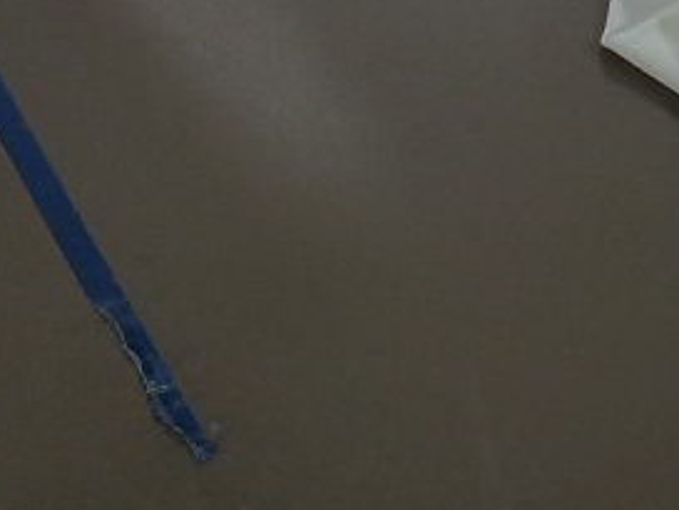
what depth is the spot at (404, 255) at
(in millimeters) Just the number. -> 360
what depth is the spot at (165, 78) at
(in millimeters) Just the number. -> 391
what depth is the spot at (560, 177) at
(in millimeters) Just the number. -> 360
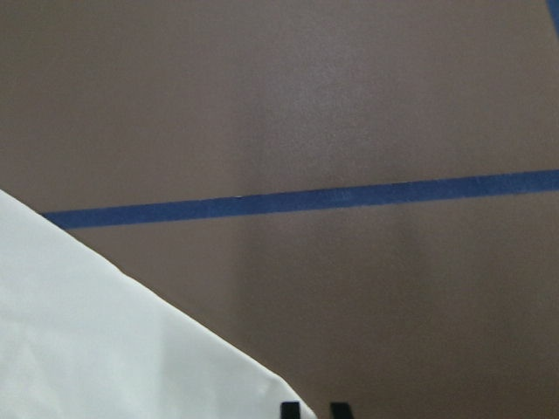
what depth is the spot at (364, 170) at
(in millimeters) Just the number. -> 193
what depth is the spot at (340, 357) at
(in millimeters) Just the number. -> 168
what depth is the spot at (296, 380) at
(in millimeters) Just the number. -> 168
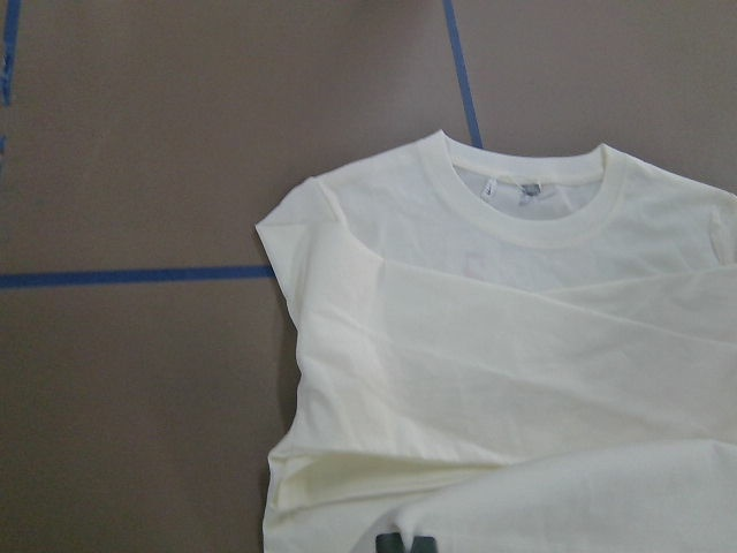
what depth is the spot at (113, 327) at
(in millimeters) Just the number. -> 384
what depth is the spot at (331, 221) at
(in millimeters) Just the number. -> 430
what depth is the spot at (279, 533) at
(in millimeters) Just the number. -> 357
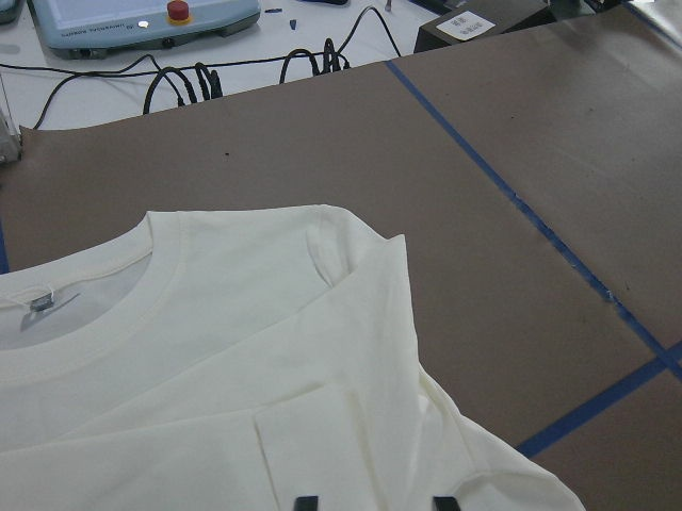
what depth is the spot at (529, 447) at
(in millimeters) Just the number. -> 308
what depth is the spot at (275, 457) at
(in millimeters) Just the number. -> 286
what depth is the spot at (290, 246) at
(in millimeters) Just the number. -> 383
